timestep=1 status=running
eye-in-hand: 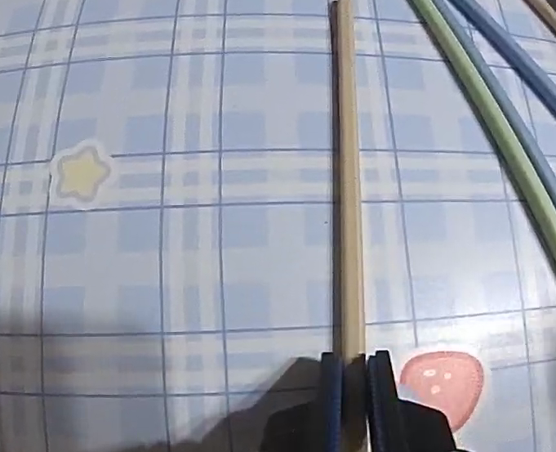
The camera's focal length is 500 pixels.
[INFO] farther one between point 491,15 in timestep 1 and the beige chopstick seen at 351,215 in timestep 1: point 491,15 in timestep 1
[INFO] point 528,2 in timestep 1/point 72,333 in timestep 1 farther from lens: point 528,2 in timestep 1
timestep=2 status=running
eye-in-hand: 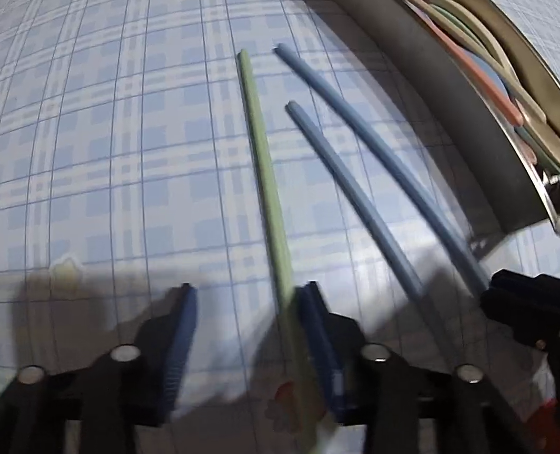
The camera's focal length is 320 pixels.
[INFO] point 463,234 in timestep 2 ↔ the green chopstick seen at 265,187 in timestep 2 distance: 4.0 in
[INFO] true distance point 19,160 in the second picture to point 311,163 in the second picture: 6.2 in
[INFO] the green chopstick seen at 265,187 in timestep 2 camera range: 5.5 in
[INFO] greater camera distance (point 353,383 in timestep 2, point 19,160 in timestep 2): point 19,160 in timestep 2
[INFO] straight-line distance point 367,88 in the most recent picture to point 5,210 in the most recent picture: 8.1 in
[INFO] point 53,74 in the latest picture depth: 5.8 in
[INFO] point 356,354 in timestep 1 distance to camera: 5.0 in
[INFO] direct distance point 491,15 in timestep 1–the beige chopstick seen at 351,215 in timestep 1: 4.0 in
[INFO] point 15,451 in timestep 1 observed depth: 4.5 in
